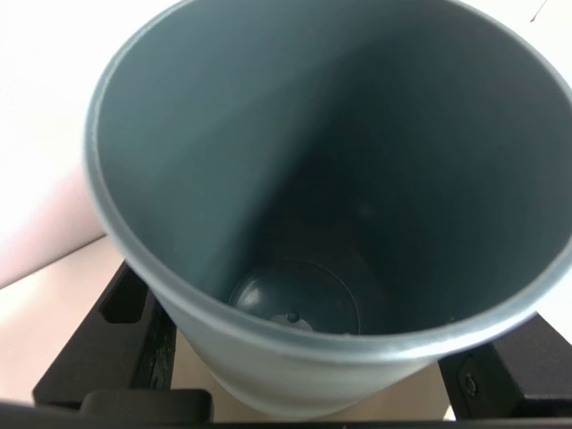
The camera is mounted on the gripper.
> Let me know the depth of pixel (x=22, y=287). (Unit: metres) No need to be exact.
roughly 0.19 metres
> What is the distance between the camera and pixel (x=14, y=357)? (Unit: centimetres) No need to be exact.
roughly 17 centimetres
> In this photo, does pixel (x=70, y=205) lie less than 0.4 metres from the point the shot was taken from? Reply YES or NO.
YES
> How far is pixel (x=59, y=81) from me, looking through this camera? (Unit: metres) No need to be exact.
roughly 0.12 metres
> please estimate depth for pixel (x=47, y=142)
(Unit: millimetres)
roughly 140 millimetres
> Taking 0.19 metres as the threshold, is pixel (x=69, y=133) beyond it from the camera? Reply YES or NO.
NO
